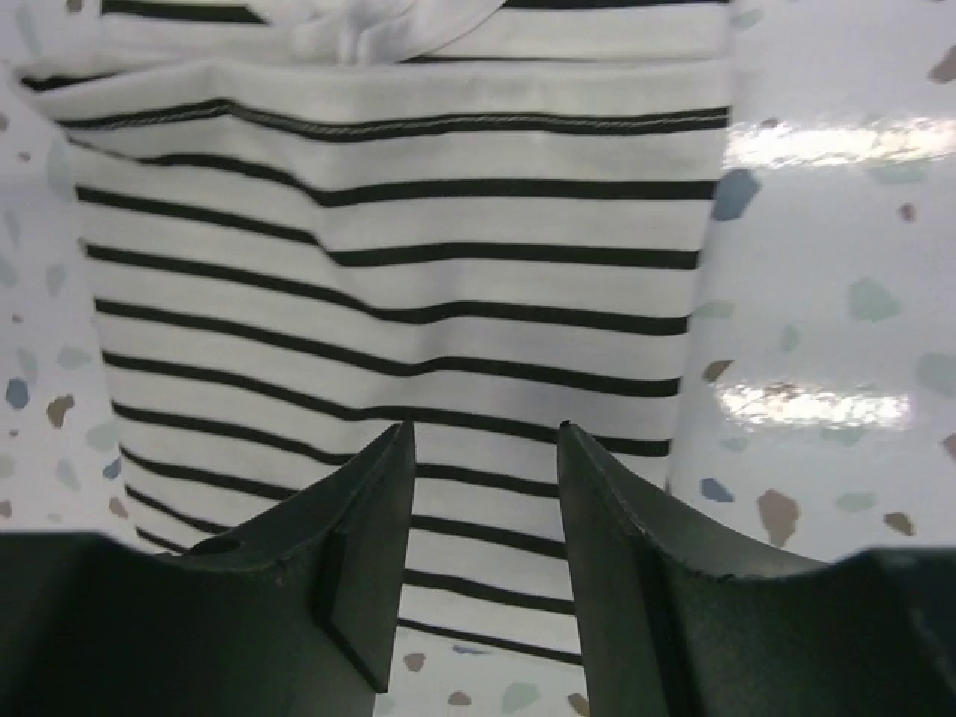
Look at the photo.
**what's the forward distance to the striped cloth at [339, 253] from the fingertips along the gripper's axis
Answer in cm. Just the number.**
7.5

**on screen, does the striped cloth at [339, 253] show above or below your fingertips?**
above

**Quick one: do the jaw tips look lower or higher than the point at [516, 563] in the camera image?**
higher

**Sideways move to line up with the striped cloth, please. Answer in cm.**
5.0 to the left

